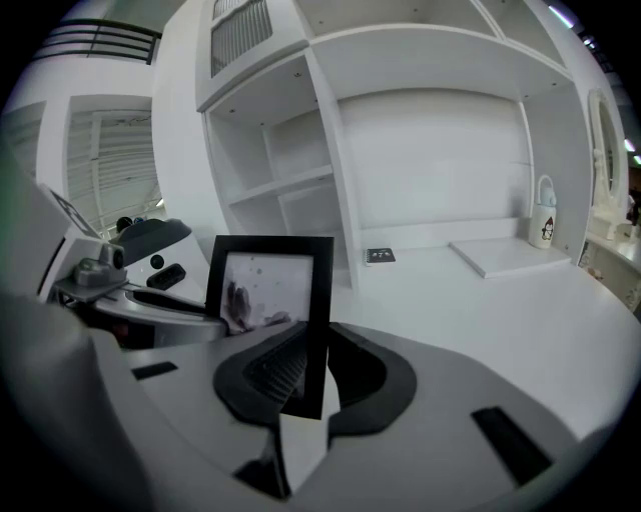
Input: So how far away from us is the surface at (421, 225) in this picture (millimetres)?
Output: I'd estimate 414 millimetres.
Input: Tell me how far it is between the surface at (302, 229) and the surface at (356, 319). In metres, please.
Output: ~0.392 metres
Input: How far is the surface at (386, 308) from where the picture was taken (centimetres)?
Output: 25.3 centimetres or so.
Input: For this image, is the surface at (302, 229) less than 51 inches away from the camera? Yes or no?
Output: Yes.
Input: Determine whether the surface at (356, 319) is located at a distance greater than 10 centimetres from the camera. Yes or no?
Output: Yes.
